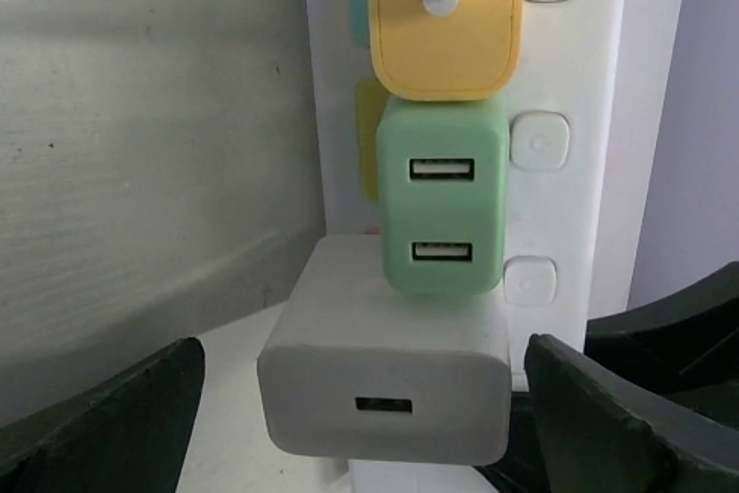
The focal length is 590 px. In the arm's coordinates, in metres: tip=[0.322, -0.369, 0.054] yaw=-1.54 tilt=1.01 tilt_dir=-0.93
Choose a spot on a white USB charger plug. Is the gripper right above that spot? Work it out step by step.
White USB charger plug: at (386, 387)
Spot straight below the gripper: (251, 301)
Error right in the picture ≈ -0.016 m (as if seen from straight overhead; perspective puts the point's pixel right of the landing spot)
Error up in the picture ≈ 0.003 m
Picture right, in the arm's axes = (cos(yaw), sin(yaw)) = (cos(-1.54), sin(-1.54)) = (0.031, -1.000)
Picture up, in the arm's axes = (-sin(yaw), cos(yaw)) = (1.000, 0.031)
Move = error right * picture right + error up * picture up = -0.016 * (0.031, -1.000) + 0.003 * (1.000, 0.031) = (0.003, 0.016) m
Target = tip + move = (0.322, -0.369) + (0.003, 0.016) = (0.325, -0.353) m
Length of the move = sqrt(0.003^2 + 0.016^2) = 0.016 m
Lined up (within 0.02 m)? 0.016 < 0.02, so yes
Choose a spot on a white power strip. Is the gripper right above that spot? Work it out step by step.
White power strip: at (570, 62)
Spot straight below the gripper: (251, 301)
Error right in the picture ≈ 0.042 m
Error up in the picture ≈ 0.068 m
Picture right, in the arm's axes = (cos(yaw), sin(yaw)) = (cos(-1.54), sin(-1.54)) = (0.031, -1.000)
Picture up, in the arm's axes = (-sin(yaw), cos(yaw)) = (1.000, 0.031)
Move = error right * picture right + error up * picture up = 0.042 * (0.031, -1.000) + 0.068 * (1.000, 0.031) = (0.069, -0.040) m
Target = tip + move = (0.322, -0.369) + (0.069, -0.040) = (0.391, -0.409) m
Length of the move = sqrt(0.069^2 + (-0.040)^2) = 0.080 m
Lined up (within 0.02 m)? 0.080 >= 0.02, so no
